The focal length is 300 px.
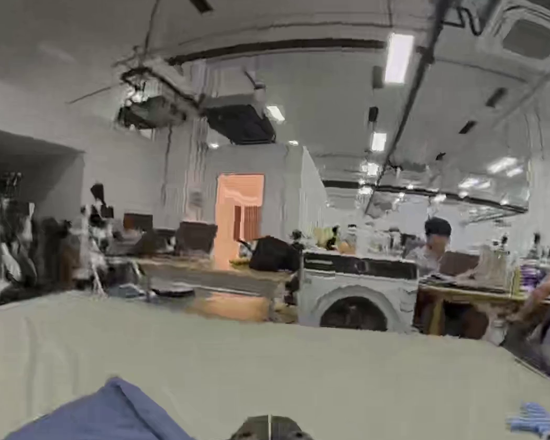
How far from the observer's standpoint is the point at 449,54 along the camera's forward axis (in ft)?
17.324

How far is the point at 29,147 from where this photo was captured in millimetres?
3811

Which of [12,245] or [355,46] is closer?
[12,245]

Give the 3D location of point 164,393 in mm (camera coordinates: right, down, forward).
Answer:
(-216, 324, 477)

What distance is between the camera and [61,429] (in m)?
0.290

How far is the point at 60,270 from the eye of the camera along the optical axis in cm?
400.7

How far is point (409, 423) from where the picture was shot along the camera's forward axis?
1.367 feet

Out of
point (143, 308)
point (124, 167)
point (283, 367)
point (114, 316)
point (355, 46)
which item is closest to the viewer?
point (283, 367)

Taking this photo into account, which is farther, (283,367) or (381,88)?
(381,88)

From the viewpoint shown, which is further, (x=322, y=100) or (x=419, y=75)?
(x=322, y=100)

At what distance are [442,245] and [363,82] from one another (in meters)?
6.425

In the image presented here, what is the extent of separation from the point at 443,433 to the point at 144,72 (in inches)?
216.20

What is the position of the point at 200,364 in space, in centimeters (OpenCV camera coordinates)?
(-18.2, 34.1, 64.0)

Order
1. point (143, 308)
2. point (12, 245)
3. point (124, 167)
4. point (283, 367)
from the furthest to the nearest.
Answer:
point (124, 167) > point (12, 245) > point (143, 308) > point (283, 367)

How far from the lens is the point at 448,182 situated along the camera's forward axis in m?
8.488

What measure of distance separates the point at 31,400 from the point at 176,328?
0.585m

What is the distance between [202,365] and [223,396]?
15.7cm

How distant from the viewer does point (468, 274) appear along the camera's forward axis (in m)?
1.340

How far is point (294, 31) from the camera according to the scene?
518.7cm

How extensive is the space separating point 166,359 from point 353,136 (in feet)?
31.155

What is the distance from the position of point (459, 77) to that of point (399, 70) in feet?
12.494

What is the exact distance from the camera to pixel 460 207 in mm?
8394

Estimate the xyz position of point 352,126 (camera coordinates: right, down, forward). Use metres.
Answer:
(2.459, -3.078, 9.243)
